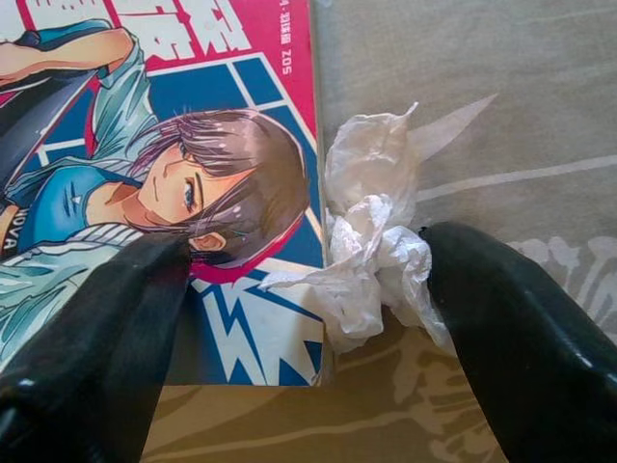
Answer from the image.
Q: distance between the point at 434,311 and the crumpled white wrapper near 371,217? Write numbers in words. three centimetres
Calculate the distance from the point at 117,129 to the point at 418,425. Write numbers in words. thirteen centimetres
Could you estimate how far the point at 434,311 is from the camera? Write numbers in words. ten centimetres
am i right that the crumpled white wrapper near 371,217 is further from camera than the point at 38,231 no
Report the depth value at the point at 418,425. Write numbers in words. eleven centimetres
Tell me the distance between the camera and the point at 254,163. Write numbers in words. eleven centimetres
